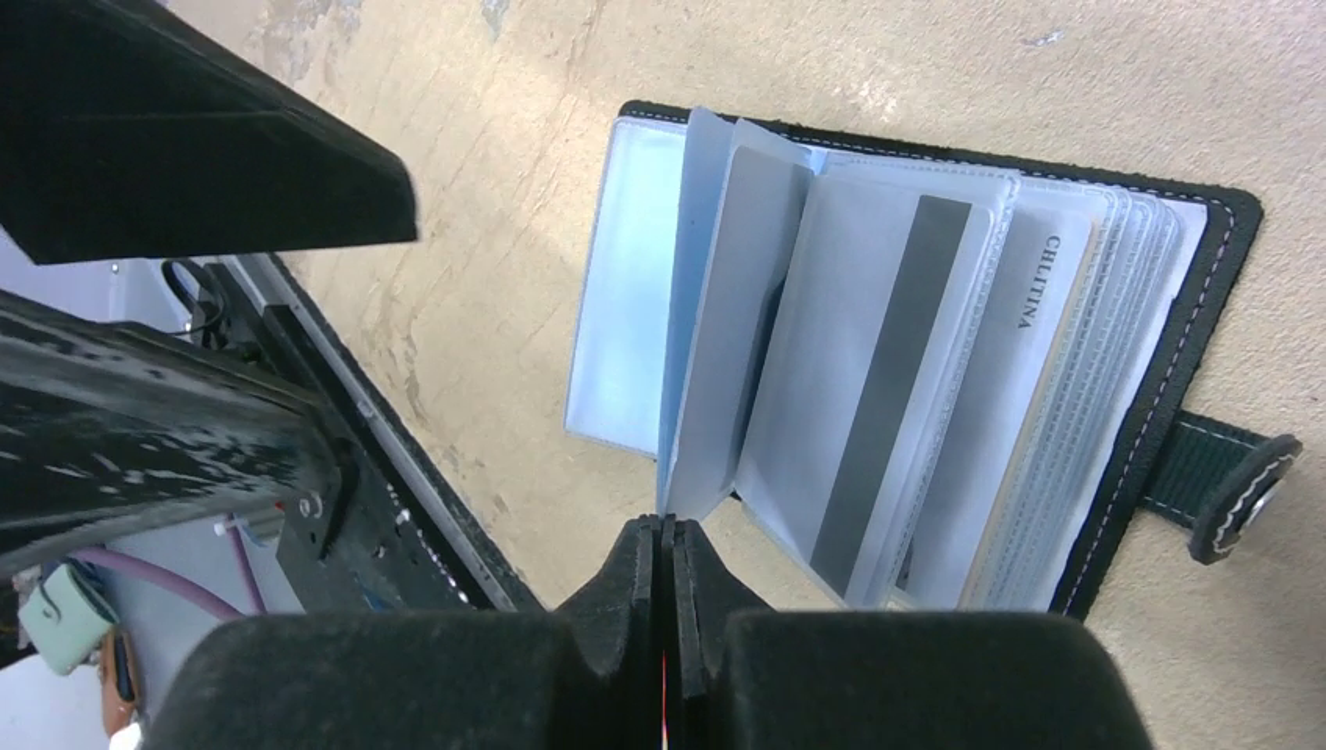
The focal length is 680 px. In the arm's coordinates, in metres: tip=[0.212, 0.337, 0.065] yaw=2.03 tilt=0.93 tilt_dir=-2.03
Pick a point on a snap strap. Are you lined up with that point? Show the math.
Snap strap: pixel (1236, 485)
Spot straight below the gripper: (753, 517)
Error right in the picture ≈ 0.096 m
Error up in the picture ≈ 0.024 m
Picture right, in the arm's axes = (cos(yaw), sin(yaw)) = (cos(2.03), sin(2.03)) = (-0.443, 0.896)
Picture up, in the arm's axes = (-sin(yaw), cos(yaw)) = (-0.896, -0.443)
Move = error right · picture right + error up · picture up = 0.096 · (-0.443, 0.896) + 0.024 · (-0.896, -0.443) = (-0.064, 0.075) m
Goal = tip + move = (0.212, 0.337) + (-0.064, 0.075) = (0.148, 0.412) m
Distance to move = √((-0.064)² + 0.075²) = 0.099 m
Lined up (within 0.02 m)? 0.099 ≥ 0.02, so no
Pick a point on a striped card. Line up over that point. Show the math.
Striped card: pixel (884, 391)
Spot straight below the gripper: (753, 517)
Error right in the picture ≈ 0.039 m
Error up in the picture ≈ 0.034 m
Picture right, in the arm's axes = (cos(yaw), sin(yaw)) = (cos(2.03), sin(2.03)) = (-0.443, 0.896)
Picture up, in the arm's axes = (-sin(yaw), cos(yaw)) = (-0.896, -0.443)
Move = error right · picture right + error up · picture up = 0.039 · (-0.443, 0.896) + 0.034 · (-0.896, -0.443) = (-0.048, 0.020) m
Goal = tip + move = (0.212, 0.337) + (-0.048, 0.020) = (0.164, 0.357) m
Distance to move = √((-0.048)² + 0.020²) = 0.052 m
Lined up before the move (within 0.02 m)? 0.052 ≥ 0.02, so no
